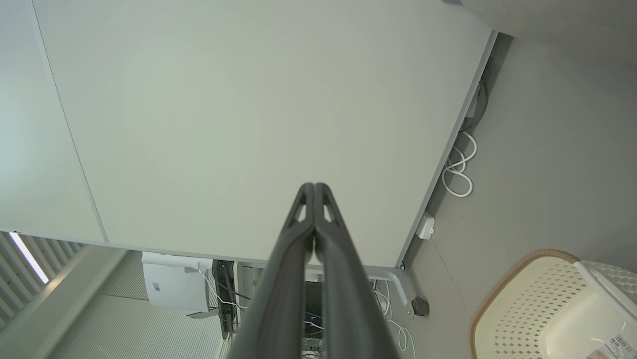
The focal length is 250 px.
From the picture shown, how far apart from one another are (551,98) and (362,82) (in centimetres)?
43.1

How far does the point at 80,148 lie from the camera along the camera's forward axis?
0.742m

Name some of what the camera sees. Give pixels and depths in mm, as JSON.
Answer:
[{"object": "basket", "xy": [552, 304], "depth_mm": 418}]

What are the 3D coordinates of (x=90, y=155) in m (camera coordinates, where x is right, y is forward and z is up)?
(-0.724, 0.757, 0.071)

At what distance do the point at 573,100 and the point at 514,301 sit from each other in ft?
1.360

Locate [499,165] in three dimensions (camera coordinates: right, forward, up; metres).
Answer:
(0.492, 0.637, 0.032)

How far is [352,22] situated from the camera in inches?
23.29

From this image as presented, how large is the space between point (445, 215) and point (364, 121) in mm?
456

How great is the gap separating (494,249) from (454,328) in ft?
1.004

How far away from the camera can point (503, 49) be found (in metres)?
0.656

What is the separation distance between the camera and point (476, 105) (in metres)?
0.731

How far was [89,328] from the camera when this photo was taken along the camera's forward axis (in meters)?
2.022

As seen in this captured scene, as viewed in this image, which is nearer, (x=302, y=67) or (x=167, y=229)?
(x=302, y=67)

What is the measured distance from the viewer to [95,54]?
1.998 feet

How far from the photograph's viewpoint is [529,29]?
29.3 cm

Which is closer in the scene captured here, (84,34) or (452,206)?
(84,34)

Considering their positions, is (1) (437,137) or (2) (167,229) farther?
(2) (167,229)

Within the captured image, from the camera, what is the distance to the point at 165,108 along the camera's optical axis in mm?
688
